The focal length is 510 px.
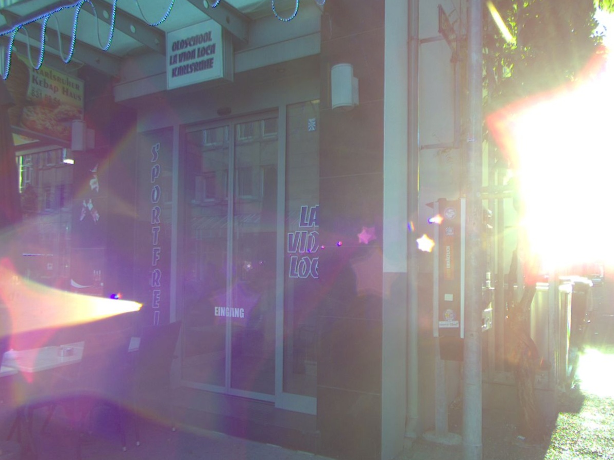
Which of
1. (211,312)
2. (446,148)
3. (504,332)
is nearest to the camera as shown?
(446,148)

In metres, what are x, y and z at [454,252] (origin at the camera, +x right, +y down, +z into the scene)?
(1.12, 0.17, 3.99)

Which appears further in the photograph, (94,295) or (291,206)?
(94,295)

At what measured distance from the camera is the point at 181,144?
6.16 metres

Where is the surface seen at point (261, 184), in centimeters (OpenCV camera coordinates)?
(-61, -58, 677)

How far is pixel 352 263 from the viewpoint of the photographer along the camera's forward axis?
148 inches

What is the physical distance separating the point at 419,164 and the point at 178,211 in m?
2.44

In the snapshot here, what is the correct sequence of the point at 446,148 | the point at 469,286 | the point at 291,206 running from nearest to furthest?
the point at 469,286
the point at 291,206
the point at 446,148

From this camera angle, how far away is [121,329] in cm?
516

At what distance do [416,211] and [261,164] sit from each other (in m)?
3.44

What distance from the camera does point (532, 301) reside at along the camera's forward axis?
5.75 m

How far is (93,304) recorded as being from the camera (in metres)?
5.11

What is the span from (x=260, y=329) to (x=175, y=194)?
2557 millimetres

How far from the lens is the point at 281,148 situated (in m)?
4.59

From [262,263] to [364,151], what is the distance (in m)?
3.38

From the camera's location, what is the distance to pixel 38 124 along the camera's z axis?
4.84 meters

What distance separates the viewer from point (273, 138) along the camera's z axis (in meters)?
7.23

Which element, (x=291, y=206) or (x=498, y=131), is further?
(x=498, y=131)

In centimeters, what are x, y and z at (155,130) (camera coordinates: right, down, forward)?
(-168, -106, 562)

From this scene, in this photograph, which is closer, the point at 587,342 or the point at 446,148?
the point at 446,148

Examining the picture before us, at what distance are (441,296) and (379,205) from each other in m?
0.88

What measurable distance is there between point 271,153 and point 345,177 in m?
3.45

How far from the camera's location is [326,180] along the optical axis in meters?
3.90
